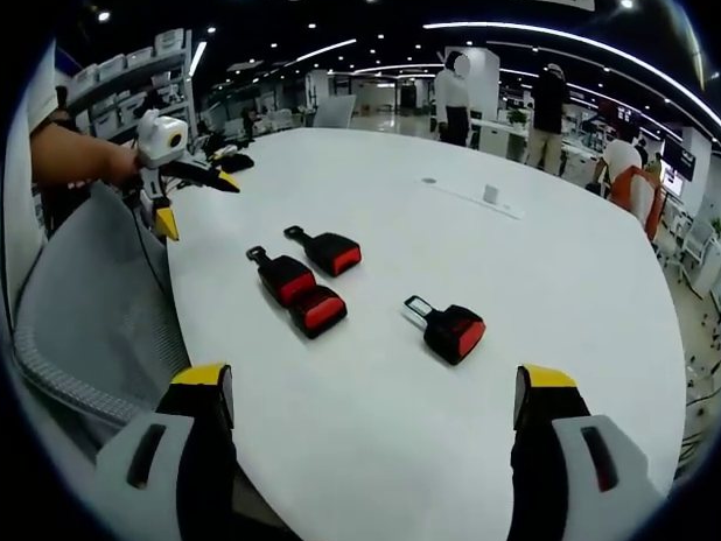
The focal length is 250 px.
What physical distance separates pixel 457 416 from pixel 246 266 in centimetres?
35.4

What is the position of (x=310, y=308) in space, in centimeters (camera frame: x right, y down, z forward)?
(-5.1, 3.9, 25.2)

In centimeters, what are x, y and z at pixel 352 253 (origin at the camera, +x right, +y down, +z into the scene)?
(-1.0, -2.3, 34.1)

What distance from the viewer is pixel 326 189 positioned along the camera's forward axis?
60.0 centimetres

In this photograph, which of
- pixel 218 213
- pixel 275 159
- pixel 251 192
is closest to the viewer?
pixel 218 213

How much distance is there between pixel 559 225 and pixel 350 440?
2.194ft

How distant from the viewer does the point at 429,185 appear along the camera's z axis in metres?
0.637

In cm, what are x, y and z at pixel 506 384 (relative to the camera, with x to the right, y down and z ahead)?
(14.7, 11.6, 20.0)

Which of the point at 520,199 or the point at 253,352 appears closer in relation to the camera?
the point at 253,352

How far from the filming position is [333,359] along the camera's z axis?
0.783 feet

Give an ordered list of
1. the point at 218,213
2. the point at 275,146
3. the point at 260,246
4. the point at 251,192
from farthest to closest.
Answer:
the point at 275,146 > the point at 251,192 > the point at 218,213 > the point at 260,246

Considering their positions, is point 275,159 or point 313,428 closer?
point 313,428

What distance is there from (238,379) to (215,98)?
22.056 ft

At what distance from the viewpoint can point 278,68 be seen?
463.7cm

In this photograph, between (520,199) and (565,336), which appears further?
(520,199)

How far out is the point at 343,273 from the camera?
13.76 inches

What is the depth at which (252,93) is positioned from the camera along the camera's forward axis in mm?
4553

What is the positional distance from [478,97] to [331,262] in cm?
563.7

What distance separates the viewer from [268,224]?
0.471 metres

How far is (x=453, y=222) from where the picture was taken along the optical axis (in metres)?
0.475

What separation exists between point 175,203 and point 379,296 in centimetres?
78.0

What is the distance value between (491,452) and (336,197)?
1.809 ft

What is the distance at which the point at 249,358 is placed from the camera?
0.774 feet
